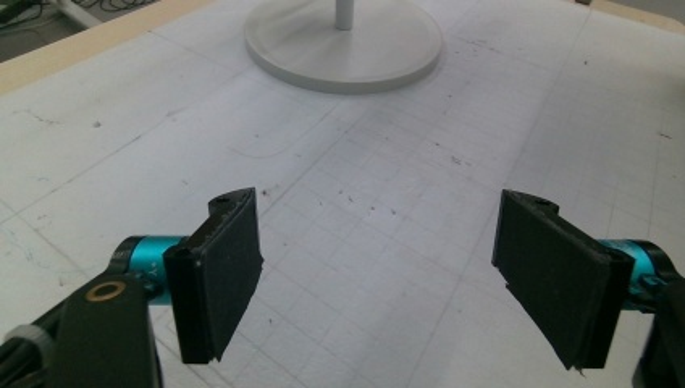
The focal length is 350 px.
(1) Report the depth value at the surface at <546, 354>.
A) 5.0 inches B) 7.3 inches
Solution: B
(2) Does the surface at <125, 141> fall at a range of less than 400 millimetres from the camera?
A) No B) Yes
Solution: B
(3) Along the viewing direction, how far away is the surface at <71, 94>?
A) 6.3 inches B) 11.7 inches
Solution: B
